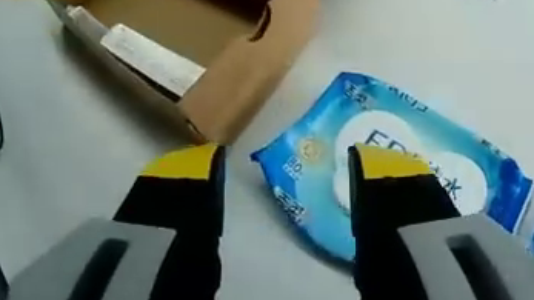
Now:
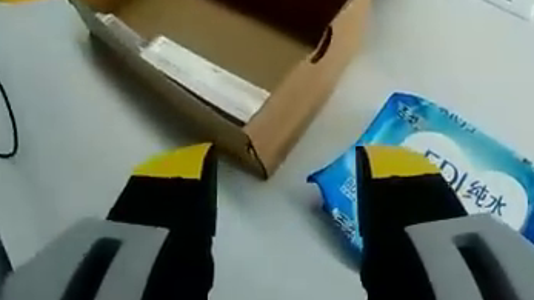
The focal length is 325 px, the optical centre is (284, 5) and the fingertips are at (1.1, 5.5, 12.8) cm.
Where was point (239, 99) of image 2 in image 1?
[181, 77]
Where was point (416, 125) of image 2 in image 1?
[364, 104]
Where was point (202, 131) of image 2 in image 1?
[152, 111]
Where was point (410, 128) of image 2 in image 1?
[358, 107]
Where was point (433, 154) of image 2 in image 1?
[380, 134]
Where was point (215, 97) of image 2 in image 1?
[159, 76]
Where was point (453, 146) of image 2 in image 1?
[403, 126]
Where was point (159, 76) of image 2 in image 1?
[113, 60]
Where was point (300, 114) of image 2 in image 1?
[247, 93]
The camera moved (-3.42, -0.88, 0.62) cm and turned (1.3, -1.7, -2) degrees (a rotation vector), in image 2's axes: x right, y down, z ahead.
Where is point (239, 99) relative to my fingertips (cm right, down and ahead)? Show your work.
Same point in image 1: (181, 77)
Lens distortion: small
Without the rotation = (181, 77) rotated by (-1.3, 1.7, 2) degrees = (188, 81)
Disparity in x = 188 - 239 = -51 px
Pixels from centre = 188 - 284 = -96 px
Depth = (focal length * move right - pixels from centre * move ahead) / disparity = (325 * (-3.42) - (-96) * 0.62) / (-51) = (-1111.5 - (-59.52)) / (-51) = -1051.98 / (-51) = 20.6 cm
Right of the camera = (x - centre x) * depth / focal length = (239 - 284) * 20.6 / 325 = -2.9 cm
Down from the camera = (y - centre y) * depth / focal length = (99 - 5) * 20.6 / 325 = 6.0 cm
From the fingertips = (right, down, depth) - fingertips = (-2.9, 6.0, 20.6) - (1.1, 5.5, 12.8) = (-4.0, 0.5, 7.8) cm
Would the fingertips close on that exact spot? no
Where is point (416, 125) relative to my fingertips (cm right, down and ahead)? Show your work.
Same point in image 1: (364, 104)
Lens distortion: too large to triangulate
Depth: about 20.8 cm
Right of the camera: about 9.5 cm
Down from the camera: about 8.6 cm
From the fingertips = (right, down, depth) - fingertips = (9.5, 8.6, 20.8) - (1.1, 5.5, 12.8) = (8.4, 3.1, 8.0) cm
Would the fingertips close on that exact spot? no
